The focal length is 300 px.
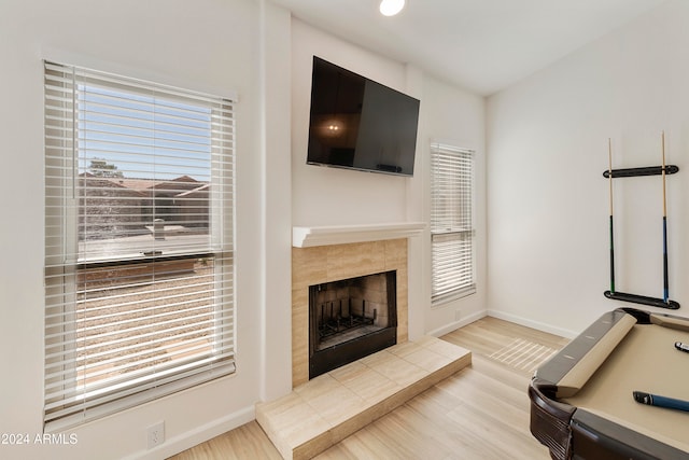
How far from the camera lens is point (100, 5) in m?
1.57

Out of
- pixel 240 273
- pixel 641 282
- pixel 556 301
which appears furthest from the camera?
pixel 556 301

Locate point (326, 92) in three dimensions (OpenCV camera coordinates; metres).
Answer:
(-0.13, -1.01, 2.19)

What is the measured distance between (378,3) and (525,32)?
5.18 feet

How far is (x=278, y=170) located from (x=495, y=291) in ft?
11.2

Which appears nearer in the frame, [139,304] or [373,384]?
[139,304]

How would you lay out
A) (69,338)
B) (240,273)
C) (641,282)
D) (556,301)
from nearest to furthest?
(69,338) < (240,273) < (641,282) < (556,301)

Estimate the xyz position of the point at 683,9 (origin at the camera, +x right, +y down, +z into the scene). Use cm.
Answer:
(293, -191, 260)

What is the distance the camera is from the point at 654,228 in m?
2.82

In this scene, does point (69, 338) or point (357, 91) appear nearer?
point (69, 338)

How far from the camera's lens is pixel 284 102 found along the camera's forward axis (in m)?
2.14

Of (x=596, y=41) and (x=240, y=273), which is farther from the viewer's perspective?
(x=596, y=41)

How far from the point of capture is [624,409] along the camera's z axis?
40.1 inches

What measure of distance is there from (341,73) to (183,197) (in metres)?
1.42

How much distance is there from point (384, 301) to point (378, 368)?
2.07 feet

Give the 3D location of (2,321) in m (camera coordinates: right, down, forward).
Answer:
(-1.56, 0.42, 1.37)

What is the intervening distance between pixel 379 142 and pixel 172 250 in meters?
1.77

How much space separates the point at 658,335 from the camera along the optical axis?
1590 mm

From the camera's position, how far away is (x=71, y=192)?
1.52 m

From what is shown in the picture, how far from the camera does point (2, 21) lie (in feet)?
4.47

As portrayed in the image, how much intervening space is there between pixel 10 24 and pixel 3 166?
0.65 meters

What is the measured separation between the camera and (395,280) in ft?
9.59

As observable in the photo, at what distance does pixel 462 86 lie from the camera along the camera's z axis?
12.0ft
